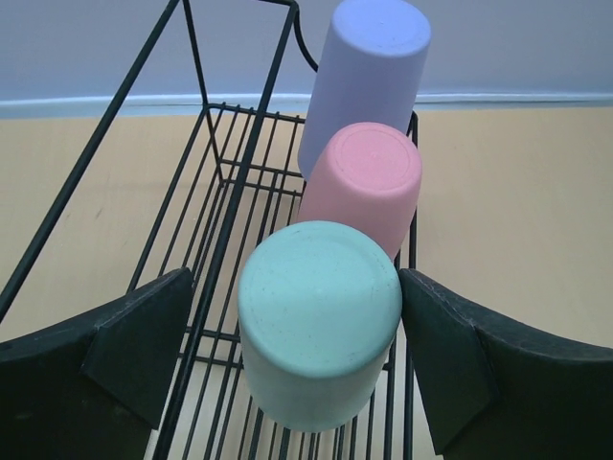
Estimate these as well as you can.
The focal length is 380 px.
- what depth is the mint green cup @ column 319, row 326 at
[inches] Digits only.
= 5.0
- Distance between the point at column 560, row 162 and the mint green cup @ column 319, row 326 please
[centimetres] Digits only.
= 57.4
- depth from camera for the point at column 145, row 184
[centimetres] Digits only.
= 46.4
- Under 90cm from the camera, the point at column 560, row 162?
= Yes.
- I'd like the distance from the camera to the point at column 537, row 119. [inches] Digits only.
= 23.1
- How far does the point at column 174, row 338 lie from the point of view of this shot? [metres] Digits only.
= 0.132
